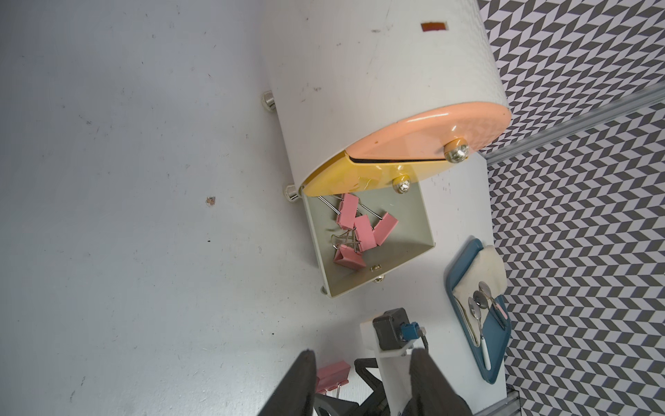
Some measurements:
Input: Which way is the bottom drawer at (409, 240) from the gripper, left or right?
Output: The bottom drawer is positioned to the gripper's right.
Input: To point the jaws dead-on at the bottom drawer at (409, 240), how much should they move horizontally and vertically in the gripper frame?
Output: To line the gripper up with the bottom drawer at (409, 240) in its own frame, it should move 10.0 cm to the right and 11.6 cm down.
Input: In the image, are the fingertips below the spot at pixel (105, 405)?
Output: No.
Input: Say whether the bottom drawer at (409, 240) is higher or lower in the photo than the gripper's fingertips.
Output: In the photo, the bottom drawer at (409, 240) appears higher than the gripper's fingertips.
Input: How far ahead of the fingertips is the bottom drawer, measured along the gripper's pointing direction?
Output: To be level with the bottom drawer, the gripper must still advance 27.8 cm.
